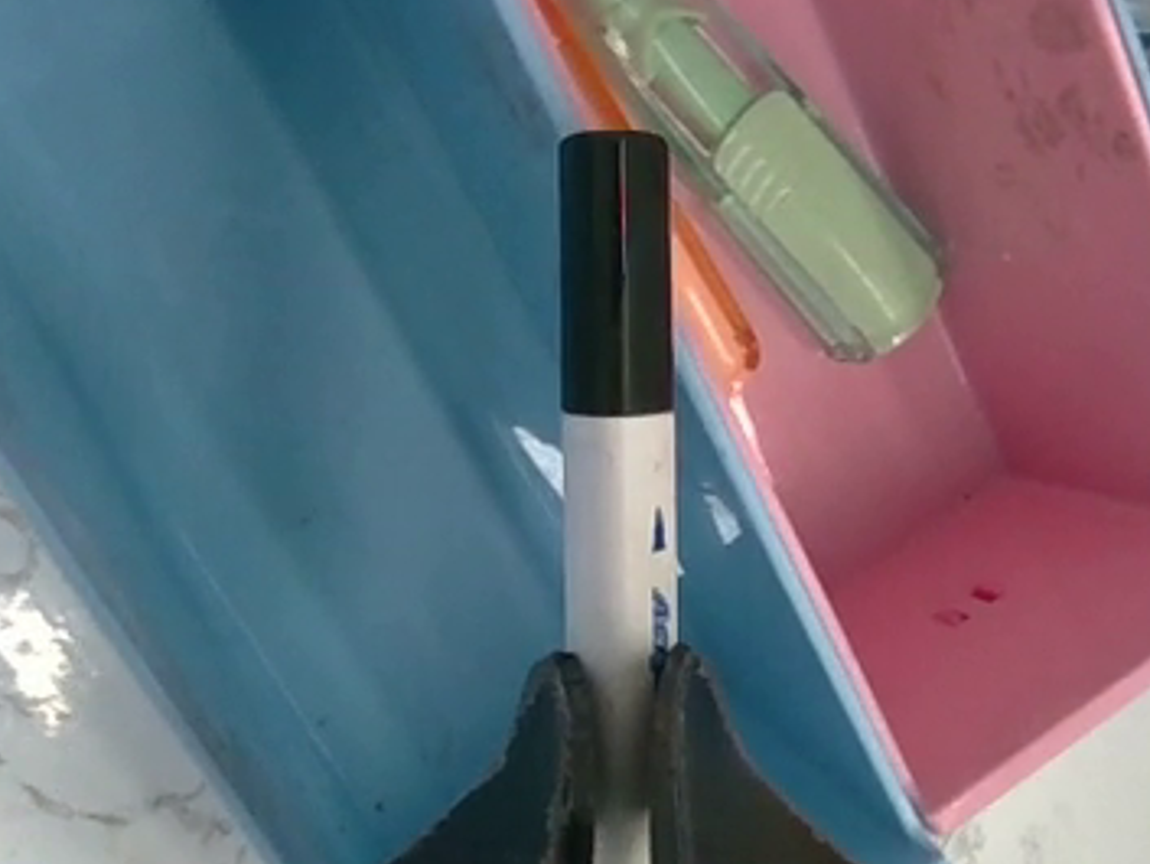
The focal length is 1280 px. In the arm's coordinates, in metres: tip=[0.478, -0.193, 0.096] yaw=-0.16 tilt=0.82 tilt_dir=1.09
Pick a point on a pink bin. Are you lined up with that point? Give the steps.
Pink bin: at (1027, 506)
Going straight down, the gripper lands at: (495, 587)
Offset right in the picture ≈ 0.097 m
Offset up in the picture ≈ 0.012 m
Picture right, in the arm's axes = (cos(yaw), sin(yaw)) = (cos(-0.16), sin(-0.16)) = (0.987, -0.159)
Picture up, in the arm's axes = (-sin(yaw), cos(yaw)) = (0.159, 0.987)
Move = offset right × picture right + offset up × picture up = 0.097 × (0.987, -0.159) + 0.012 × (0.159, 0.987) = (0.098, -0.004) m
New position = tip + move = (0.478, -0.193) + (0.098, -0.004) = (0.576, -0.197) m
Distance to move = √(0.098² + (-0.004)²) = 0.098 m
Lined up (within 0.02 m)? 0.098 ≥ 0.02, so no
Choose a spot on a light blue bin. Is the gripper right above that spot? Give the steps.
Light blue bin: at (128, 47)
Going straight down, the gripper lands at: (495, 587)
Offset right in the picture ≈ -0.054 m
Offset up in the picture ≈ 0.086 m
Picture right, in the arm's axes = (cos(yaw), sin(yaw)) = (cos(-0.16), sin(-0.16)) = (0.987, -0.159)
Picture up, in the arm's axes = (-sin(yaw), cos(yaw)) = (0.159, 0.987)
Move = offset right × picture right + offset up × picture up = -0.054 × (0.987, -0.159) + 0.086 × (0.159, 0.987) = (-0.040, 0.093) m
New position = tip + move = (0.478, -0.193) + (-0.040, 0.093) = (0.438, -0.100) m
Distance to move = √((-0.040)² + 0.093²) = 0.101 m
Lined up (within 0.02 m)? 0.101 ≥ 0.02, so no
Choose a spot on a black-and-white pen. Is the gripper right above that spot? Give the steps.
Black-and-white pen: at (614, 171)
Going straight down, the gripper lands at: (495, 587)
Offset right in the picture ≈ -0.006 m (measured parallel to the ground, though from here the point appears right of the landing spot)
Offset up in the picture ≈ 0.056 m
Picture right, in the arm's axes = (cos(yaw), sin(yaw)) = (cos(-0.16), sin(-0.16)) = (0.987, -0.159)
Picture up, in the arm's axes = (-sin(yaw), cos(yaw)) = (0.159, 0.987)
Move = offset right × picture right + offset up × picture up = -0.006 × (0.987, -0.159) + 0.056 × (0.159, 0.987) = (0.003, 0.056) m
New position = tip + move = (0.478, -0.193) + (0.003, 0.056) = (0.481, -0.137) m
Distance to move = √(0.003² + 0.056²) = 0.056 m
Lined up (within 0.02 m)? 0.056 ≥ 0.02, so no
